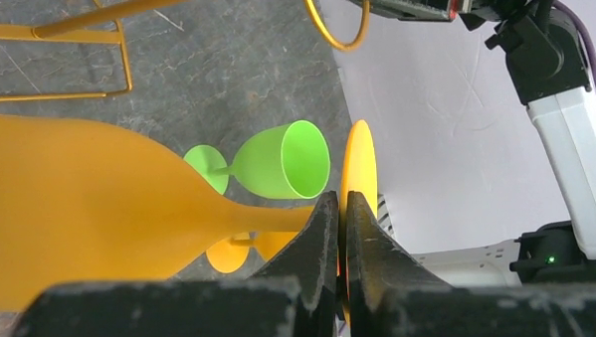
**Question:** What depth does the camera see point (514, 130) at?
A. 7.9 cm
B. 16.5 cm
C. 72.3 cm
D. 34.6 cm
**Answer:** C

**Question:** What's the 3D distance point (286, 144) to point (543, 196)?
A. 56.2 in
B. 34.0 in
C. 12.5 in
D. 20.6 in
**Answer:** D

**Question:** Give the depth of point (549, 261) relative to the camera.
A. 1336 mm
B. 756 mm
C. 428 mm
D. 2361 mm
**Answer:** C

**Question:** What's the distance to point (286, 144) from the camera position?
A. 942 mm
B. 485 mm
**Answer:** B

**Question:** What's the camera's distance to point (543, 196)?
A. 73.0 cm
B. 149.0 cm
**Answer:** A

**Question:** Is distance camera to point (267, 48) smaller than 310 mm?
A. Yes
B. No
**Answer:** B

